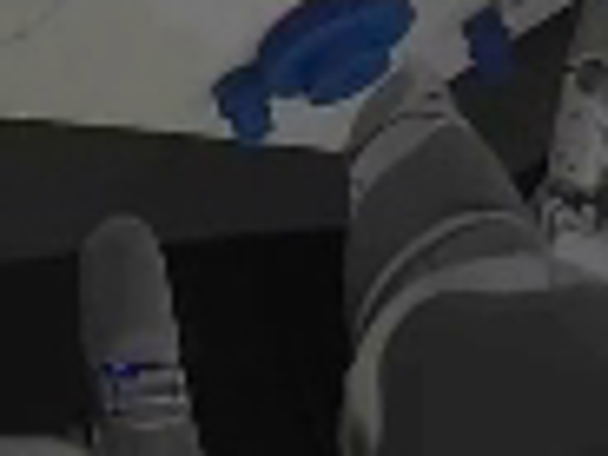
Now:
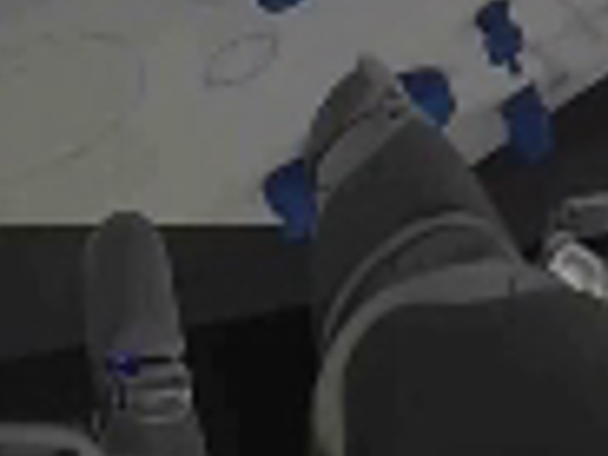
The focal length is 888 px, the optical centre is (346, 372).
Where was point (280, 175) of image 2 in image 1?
[232, 79]
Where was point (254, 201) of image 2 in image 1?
[206, 107]
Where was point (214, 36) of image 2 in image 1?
out of view
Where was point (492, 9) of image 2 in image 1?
out of view
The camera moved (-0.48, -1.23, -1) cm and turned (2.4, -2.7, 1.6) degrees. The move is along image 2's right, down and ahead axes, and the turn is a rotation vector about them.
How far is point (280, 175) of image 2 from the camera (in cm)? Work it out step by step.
In image 1: (232, 79)
Lens distortion: too large to triangulate
Depth by eye ≈ 33.8 cm
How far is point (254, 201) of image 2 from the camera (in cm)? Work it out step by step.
In image 1: (206, 107)
Lens distortion: too large to triangulate
Depth by eye ≈ 36.1 cm
